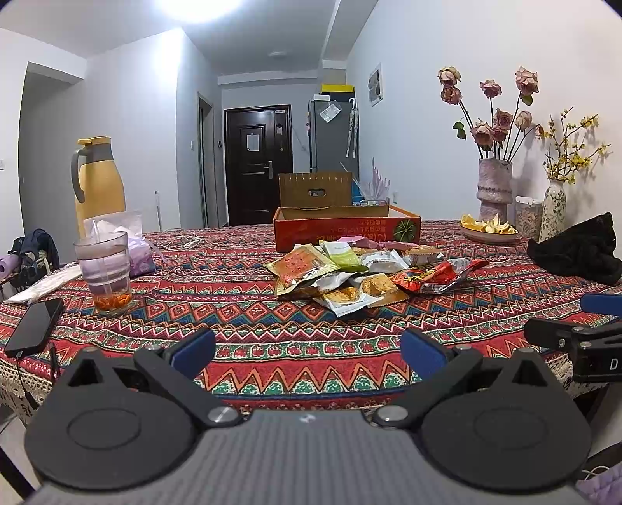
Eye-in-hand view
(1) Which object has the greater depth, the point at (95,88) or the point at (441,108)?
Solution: The point at (95,88)
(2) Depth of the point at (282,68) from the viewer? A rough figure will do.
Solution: 13 feet
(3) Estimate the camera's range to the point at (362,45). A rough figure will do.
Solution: 8 feet
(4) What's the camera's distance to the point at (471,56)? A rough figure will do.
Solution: 3 feet
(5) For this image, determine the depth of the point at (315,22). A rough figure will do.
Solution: 8 feet
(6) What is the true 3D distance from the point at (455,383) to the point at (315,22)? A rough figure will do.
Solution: 12 feet
